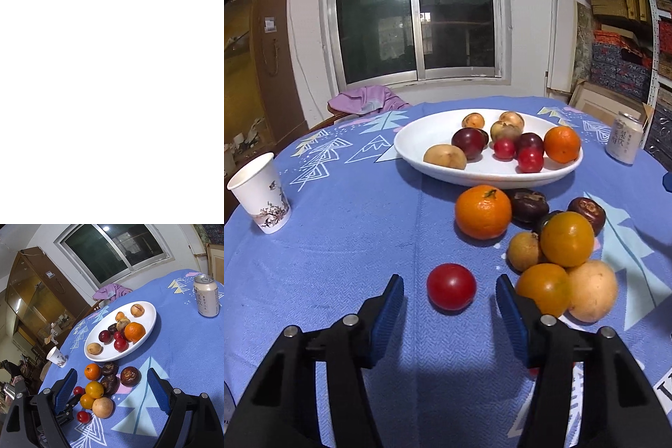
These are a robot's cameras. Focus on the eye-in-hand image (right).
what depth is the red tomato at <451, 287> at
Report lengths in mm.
121 mm
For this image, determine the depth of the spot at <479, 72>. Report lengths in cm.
118.7 cm
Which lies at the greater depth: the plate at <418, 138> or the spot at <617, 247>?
The plate at <418, 138>
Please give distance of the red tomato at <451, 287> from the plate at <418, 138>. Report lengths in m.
0.249 m
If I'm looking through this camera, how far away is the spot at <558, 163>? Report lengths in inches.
9.4 in
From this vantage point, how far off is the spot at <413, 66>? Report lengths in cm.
111.1 cm
